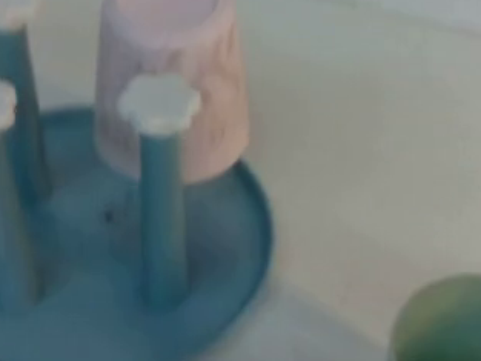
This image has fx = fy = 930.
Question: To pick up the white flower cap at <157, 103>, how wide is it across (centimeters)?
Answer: roughly 3.2 centimetres

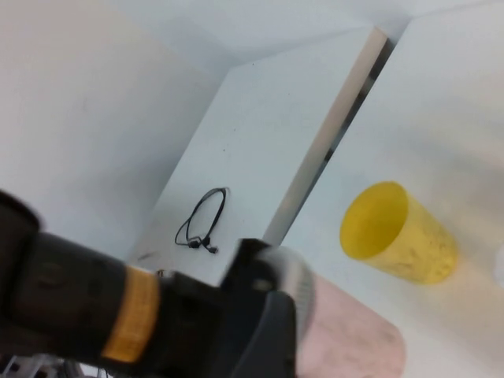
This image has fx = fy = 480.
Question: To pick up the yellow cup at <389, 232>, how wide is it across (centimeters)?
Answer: roughly 6.5 centimetres

